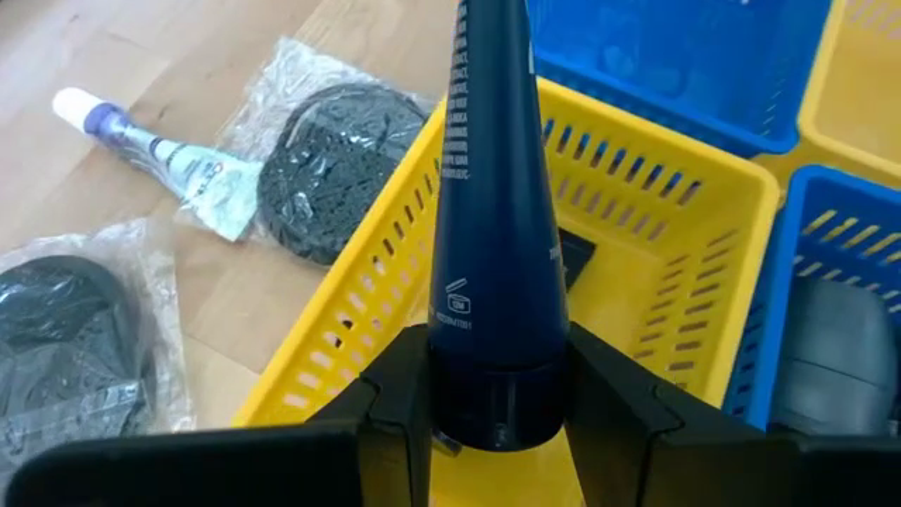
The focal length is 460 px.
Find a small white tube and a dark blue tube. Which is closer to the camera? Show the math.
Small white tube: at (155, 141), depth ≈ 19.0 cm
Dark blue tube: at (486, 211), depth ≈ 7.7 cm
Comparison: 7.7 < 19.0
Answer: dark blue tube
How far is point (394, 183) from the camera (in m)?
0.146
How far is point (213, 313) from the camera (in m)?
0.186
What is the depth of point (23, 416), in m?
0.159
